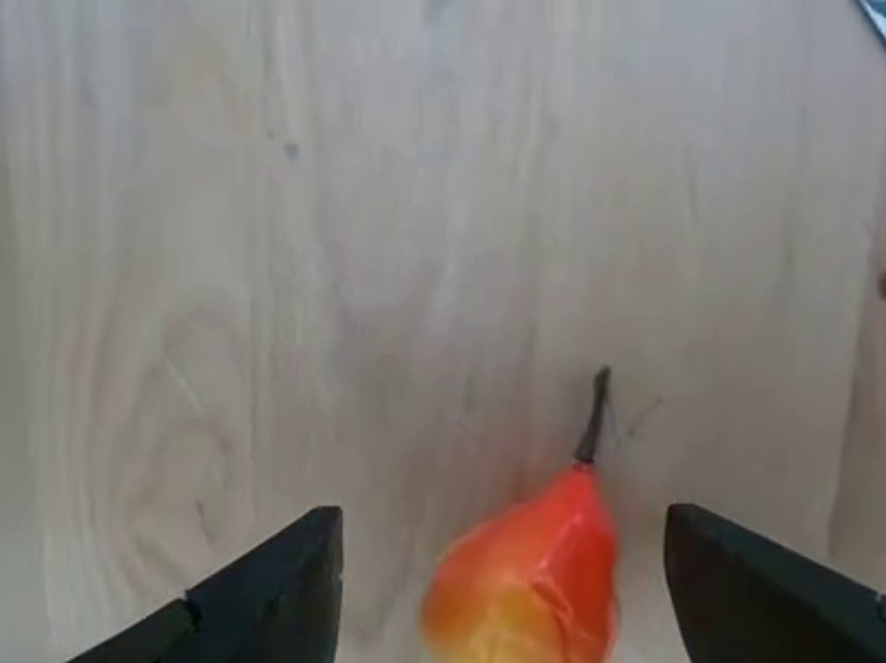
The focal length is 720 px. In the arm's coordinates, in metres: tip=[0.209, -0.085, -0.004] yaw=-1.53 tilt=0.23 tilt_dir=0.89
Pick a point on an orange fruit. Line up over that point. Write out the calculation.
Orange fruit: at (526, 597)
Spot straight below the gripper: (500, 529)
Gap right in the picture ≈ 0.005 m
Gap up in the picture ≈ -0.001 m
Picture right, in the arm's axes = (cos(yaw), sin(yaw)) = (cos(-1.53), sin(-1.53)) = (0.041, -0.999)
Picture up, in the arm's axes = (-sin(yaw), cos(yaw)) = (0.999, 0.041)
Move = gap right × picture right + gap up × picture up = 0.005 × (0.041, -0.999) + (-0.001) × (0.999, 0.041) = (-0.001, -0.005) m
Target = tip + move = (0.209, -0.085) + (-0.001, -0.005) = (0.208, -0.090) m
Distance to move = √((-0.001)² + (-0.005)²) = 0.005 m
Lined up to begin with (within 0.02 m)? 0.005 < 0.02, so yes
